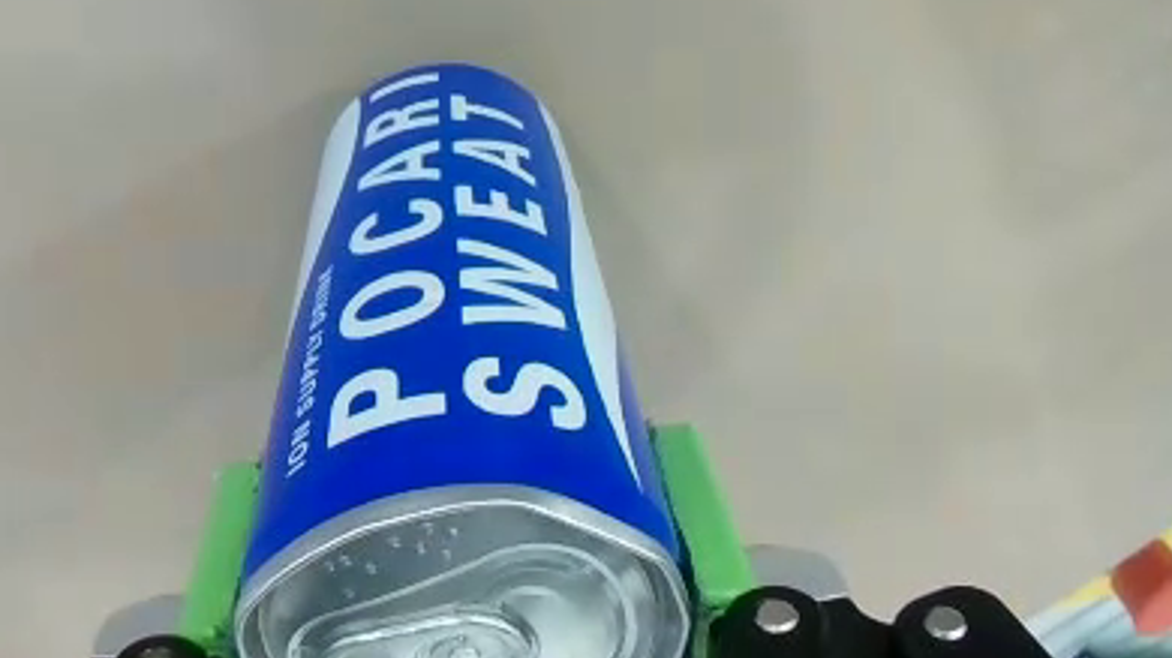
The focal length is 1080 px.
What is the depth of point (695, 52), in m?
0.233
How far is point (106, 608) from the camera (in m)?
0.292
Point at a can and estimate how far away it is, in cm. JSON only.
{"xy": [464, 596], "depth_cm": 10.9}
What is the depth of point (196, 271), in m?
0.248
